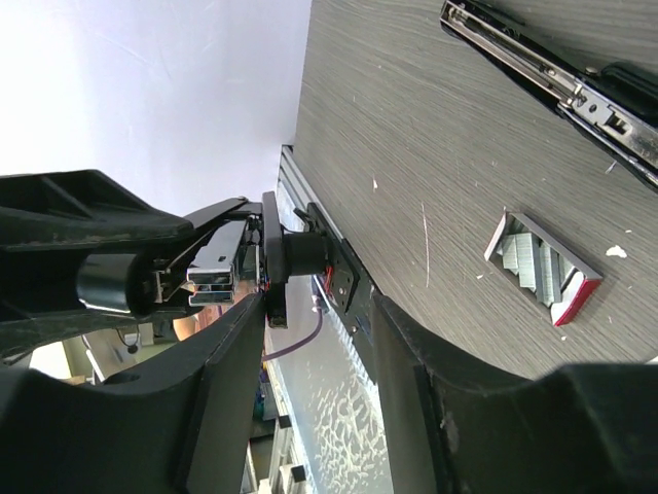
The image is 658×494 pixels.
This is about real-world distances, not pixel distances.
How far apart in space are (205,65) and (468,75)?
51.7cm

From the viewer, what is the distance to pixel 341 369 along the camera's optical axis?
1.915 ft

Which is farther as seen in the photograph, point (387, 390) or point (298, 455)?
point (298, 455)

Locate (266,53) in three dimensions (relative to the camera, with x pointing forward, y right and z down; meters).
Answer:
(0.699, -0.099, -0.345)

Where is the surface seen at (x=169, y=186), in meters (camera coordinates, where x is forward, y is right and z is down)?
(0.792, -0.304, -0.128)

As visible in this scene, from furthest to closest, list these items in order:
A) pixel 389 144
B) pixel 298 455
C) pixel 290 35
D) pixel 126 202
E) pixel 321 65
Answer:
pixel 298 455 > pixel 290 35 > pixel 321 65 > pixel 389 144 > pixel 126 202

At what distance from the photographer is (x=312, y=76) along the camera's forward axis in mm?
639

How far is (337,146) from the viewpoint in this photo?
0.561 meters

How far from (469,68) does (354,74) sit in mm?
216

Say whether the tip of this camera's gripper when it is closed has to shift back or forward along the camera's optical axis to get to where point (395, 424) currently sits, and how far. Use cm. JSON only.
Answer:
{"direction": "back", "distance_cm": 5.0}

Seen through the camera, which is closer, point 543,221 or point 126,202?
point 126,202

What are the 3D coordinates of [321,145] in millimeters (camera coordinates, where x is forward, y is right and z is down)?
(618, -3, -162)

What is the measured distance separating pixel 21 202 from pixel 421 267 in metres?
0.312

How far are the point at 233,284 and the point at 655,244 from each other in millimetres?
203

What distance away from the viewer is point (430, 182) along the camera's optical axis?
366 millimetres

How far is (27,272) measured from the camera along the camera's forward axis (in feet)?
0.597

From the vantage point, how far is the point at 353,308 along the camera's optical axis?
53.2cm

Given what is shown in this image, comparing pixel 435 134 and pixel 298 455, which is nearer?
pixel 435 134

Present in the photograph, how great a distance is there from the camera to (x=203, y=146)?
30.18 inches

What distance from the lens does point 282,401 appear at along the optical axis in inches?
37.39

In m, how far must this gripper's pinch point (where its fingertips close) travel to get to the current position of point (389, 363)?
0.049

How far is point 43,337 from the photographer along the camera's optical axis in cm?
16.7

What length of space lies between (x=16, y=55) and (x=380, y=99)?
555mm

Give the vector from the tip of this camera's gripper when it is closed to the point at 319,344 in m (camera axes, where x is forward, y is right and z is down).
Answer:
(0.525, -0.005, 0.136)

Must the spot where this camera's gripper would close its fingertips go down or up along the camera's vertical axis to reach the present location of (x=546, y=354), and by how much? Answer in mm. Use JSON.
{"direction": "down", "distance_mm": 49}

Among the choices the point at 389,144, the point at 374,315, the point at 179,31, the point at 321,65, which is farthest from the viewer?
the point at 179,31
